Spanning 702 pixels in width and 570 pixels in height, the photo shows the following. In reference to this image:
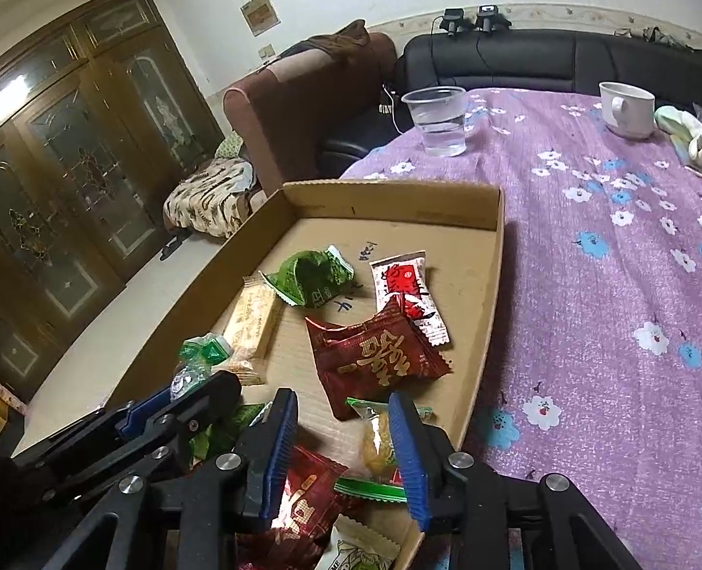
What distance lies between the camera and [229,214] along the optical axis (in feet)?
5.581

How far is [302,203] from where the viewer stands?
31.4 cm

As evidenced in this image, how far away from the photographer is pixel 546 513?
0.052 meters

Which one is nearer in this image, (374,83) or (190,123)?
(374,83)

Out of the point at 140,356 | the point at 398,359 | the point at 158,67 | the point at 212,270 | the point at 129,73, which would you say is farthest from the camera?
the point at 158,67

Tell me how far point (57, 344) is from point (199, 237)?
1595 mm

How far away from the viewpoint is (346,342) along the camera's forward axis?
15.8 cm

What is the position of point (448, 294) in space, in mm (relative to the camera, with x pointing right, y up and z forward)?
(63, -5, 209)

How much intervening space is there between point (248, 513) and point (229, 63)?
312.5 cm

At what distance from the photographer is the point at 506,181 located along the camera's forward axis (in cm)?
27.9

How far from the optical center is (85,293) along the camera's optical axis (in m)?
2.148

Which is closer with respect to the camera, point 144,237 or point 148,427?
point 148,427

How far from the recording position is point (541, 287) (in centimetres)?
18.7

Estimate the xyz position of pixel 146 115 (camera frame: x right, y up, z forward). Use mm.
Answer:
(-1800, 1567, 2289)

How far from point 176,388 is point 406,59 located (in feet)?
5.534

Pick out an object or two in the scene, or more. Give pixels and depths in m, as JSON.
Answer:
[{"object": "yellow snack packet", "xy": [376, 441], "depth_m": 0.132}]

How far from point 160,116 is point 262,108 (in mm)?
2127

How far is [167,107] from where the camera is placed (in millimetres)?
2431
